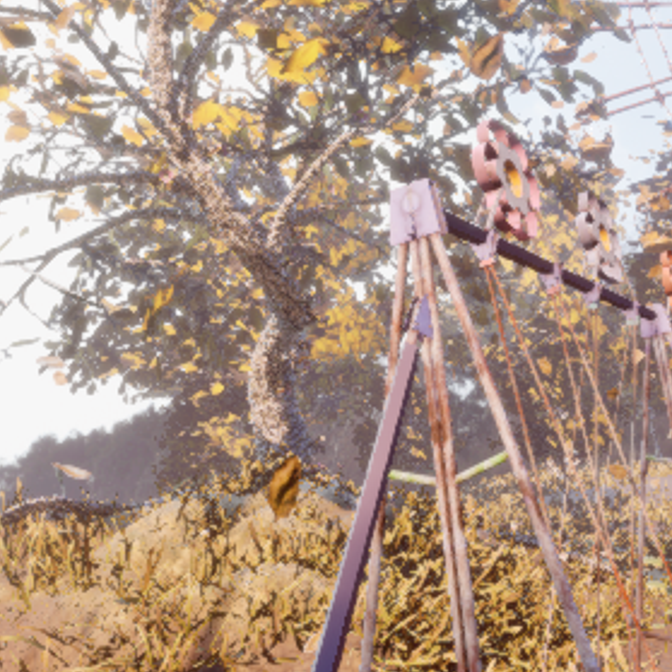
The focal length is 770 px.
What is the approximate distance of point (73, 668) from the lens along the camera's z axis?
1461cm

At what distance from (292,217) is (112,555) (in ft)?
54.2

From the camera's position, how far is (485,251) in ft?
20.7

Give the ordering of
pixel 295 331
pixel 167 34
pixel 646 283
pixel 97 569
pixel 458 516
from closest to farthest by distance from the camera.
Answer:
pixel 458 516 → pixel 97 569 → pixel 167 34 → pixel 295 331 → pixel 646 283

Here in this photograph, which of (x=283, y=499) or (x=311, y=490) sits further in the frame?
(x=311, y=490)

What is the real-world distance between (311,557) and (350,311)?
3312 cm

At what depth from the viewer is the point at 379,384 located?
6264 centimetres

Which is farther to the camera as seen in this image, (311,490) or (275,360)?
(275,360)

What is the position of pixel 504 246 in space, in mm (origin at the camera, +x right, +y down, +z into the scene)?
(1492, -791, 6543)

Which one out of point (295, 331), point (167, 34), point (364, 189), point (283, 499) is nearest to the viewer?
point (283, 499)

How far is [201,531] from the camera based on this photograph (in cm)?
1842

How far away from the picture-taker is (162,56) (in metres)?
20.2

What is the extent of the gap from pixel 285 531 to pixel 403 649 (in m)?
3.59

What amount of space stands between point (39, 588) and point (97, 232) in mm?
9256

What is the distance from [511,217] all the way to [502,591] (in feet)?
36.7

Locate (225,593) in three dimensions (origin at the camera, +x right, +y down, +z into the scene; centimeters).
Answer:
(-180, 443, 1444)

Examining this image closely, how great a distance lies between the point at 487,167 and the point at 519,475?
3.15 m

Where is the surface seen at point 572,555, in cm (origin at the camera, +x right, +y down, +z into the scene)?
(687, 623, 2195)

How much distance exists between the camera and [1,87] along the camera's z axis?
24.4 meters

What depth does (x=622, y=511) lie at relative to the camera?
4794 centimetres

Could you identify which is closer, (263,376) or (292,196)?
(292,196)

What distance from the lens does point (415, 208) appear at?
550 cm

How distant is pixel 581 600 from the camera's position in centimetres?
1918
